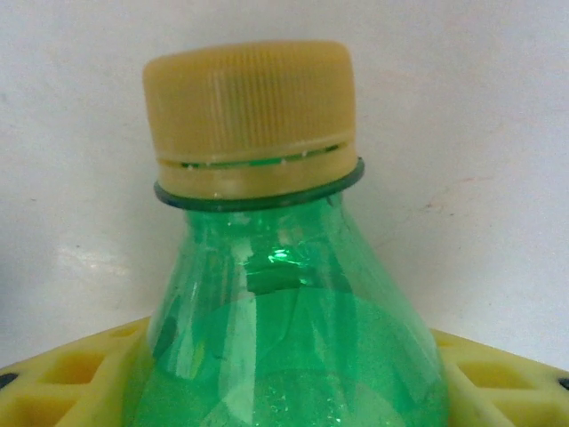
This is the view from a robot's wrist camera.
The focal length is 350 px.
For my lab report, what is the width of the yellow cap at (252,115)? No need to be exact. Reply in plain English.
Something like 3cm.
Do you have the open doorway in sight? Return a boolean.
False
